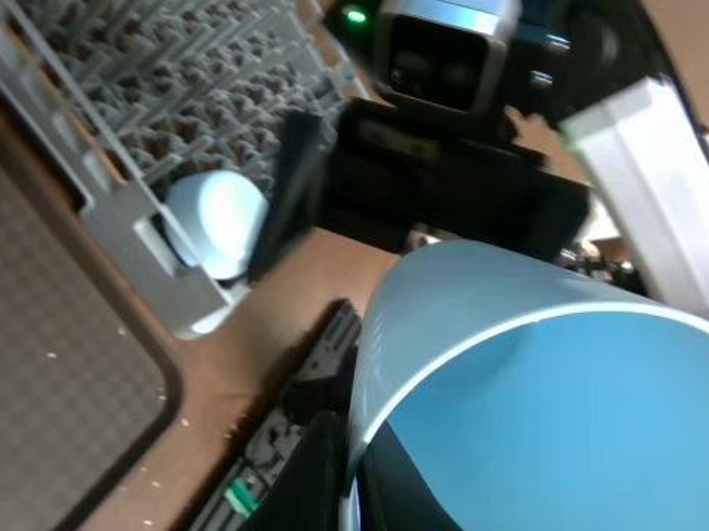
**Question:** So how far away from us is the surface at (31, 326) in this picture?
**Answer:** The depth is 15.6 inches.

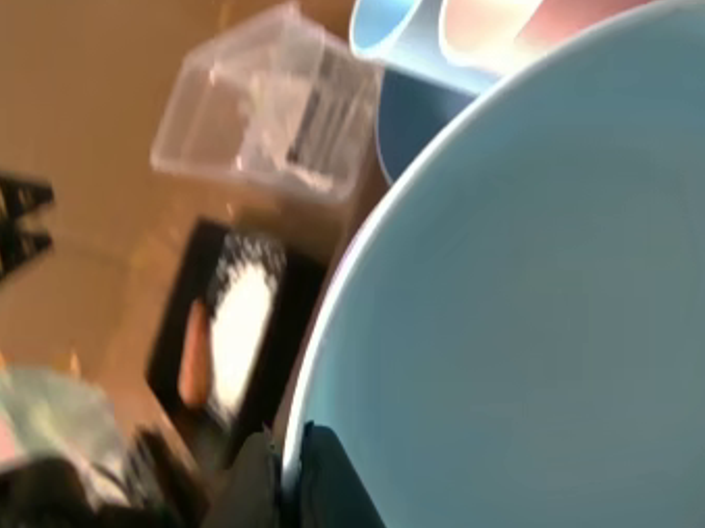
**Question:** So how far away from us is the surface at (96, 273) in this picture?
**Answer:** The depth is 41.2 inches.

